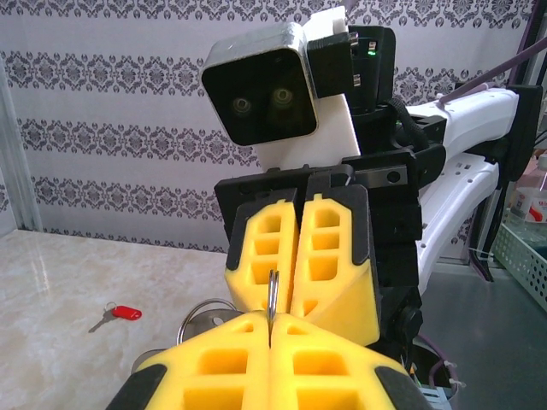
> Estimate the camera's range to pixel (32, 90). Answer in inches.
27.8 in
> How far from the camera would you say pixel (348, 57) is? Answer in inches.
5.0 in
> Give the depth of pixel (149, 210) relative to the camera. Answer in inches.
30.3 in
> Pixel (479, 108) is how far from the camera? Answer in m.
0.341 m
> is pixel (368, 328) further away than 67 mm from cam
Yes
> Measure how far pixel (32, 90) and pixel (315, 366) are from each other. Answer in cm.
86.2 cm
